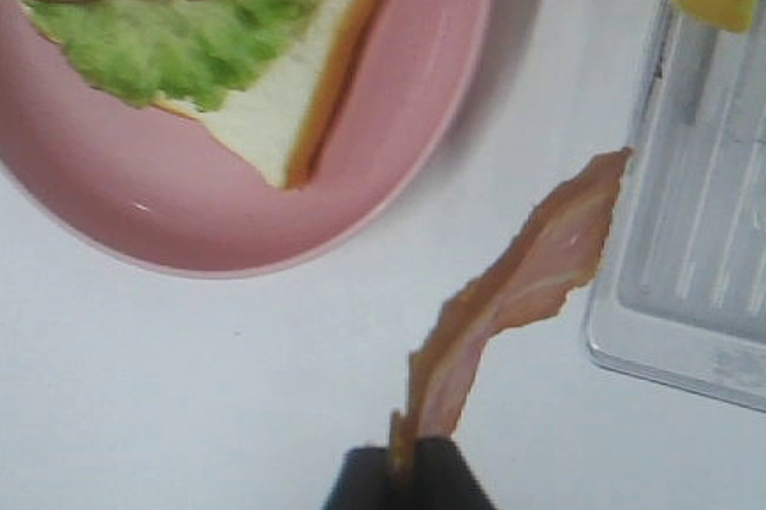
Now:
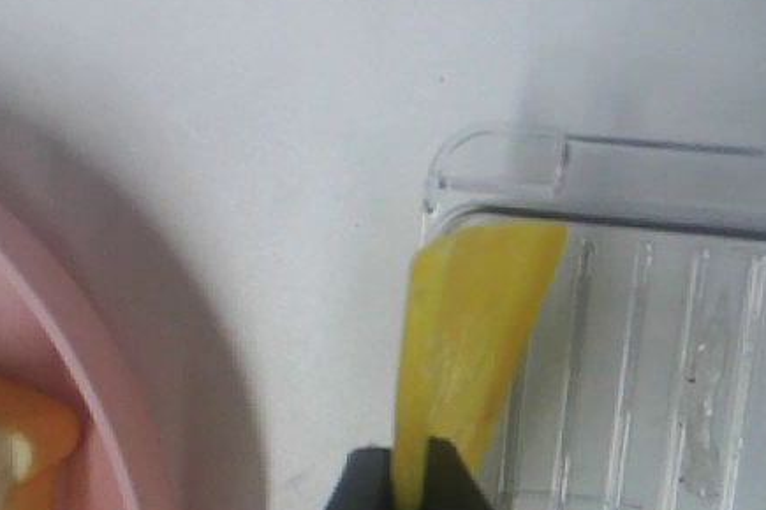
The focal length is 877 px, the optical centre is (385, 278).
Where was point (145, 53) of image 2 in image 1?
out of view
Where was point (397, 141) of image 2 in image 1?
out of view
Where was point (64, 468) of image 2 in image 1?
out of view
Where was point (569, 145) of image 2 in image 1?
out of view
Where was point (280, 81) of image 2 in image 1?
out of view
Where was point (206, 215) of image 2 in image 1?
out of view
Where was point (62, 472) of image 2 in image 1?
out of view
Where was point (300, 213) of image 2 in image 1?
out of view
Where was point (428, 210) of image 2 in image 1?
out of view
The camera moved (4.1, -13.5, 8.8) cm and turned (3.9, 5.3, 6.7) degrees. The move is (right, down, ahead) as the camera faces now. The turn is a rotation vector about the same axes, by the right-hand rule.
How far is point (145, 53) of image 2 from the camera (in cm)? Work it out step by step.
Match in image 1: out of view, so can't triangulate
Depth ~ 19.0 cm
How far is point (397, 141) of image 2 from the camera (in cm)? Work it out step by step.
Match in image 1: out of view, so can't triangulate
Depth ~ 18.4 cm
